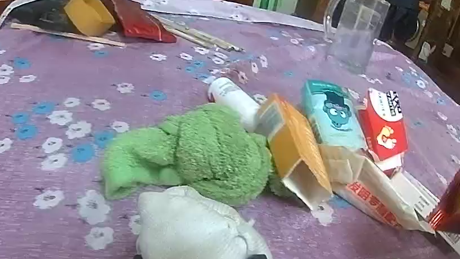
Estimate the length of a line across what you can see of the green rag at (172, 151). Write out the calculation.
Physical span ≈ 11.2 cm
Edges: (106, 147), (271, 158)
Span in the image = √((271 − 106)² + (158 − 147)²) = 165 px
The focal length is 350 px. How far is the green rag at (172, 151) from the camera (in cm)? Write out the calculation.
Distance = focal length × physical span ÷ span in the image = 350 × 11.2 ÷ 165 = 23.8 cm
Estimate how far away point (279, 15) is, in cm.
71.1
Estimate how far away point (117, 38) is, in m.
0.471
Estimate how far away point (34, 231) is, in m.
0.202
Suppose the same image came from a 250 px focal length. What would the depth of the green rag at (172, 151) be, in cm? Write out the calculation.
Distance = focal length × physical span ÷ span in the image = 250 × 11.2 ÷ 165 = 17.0 cm
